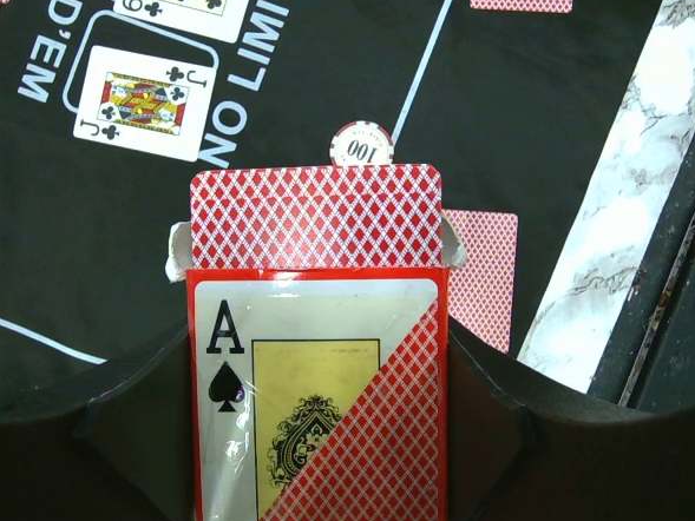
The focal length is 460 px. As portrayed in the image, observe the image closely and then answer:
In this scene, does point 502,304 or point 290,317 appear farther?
point 502,304

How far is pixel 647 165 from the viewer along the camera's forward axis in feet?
0.929

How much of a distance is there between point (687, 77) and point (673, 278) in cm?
12.4

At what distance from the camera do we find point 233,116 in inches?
11.74

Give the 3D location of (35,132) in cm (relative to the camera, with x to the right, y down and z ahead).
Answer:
(-21.1, -8.7, 30.7)

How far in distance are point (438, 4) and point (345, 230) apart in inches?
9.52

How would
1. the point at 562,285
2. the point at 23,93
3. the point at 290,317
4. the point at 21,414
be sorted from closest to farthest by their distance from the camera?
the point at 21,414 → the point at 290,317 → the point at 562,285 → the point at 23,93

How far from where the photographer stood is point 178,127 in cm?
30.1

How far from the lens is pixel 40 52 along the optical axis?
0.306 m

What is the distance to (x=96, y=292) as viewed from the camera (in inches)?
12.00

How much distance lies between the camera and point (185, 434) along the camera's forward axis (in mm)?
111

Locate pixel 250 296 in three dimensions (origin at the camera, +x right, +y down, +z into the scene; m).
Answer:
(-0.023, 0.009, 0.112)

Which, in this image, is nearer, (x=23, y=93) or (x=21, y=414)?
(x=21, y=414)

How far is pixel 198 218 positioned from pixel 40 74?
27.9cm

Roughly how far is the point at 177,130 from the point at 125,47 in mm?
67

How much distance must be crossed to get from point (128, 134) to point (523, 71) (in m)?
0.258

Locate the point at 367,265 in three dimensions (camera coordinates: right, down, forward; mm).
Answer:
(5, 1, 113)

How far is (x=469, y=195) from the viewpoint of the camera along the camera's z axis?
11.40 inches

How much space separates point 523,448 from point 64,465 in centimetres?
6.5

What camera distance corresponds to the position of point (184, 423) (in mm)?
110

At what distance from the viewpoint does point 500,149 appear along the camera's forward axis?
0.288 metres

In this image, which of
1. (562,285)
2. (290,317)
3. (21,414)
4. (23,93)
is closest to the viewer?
(21,414)

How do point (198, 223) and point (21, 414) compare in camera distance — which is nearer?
point (21, 414)
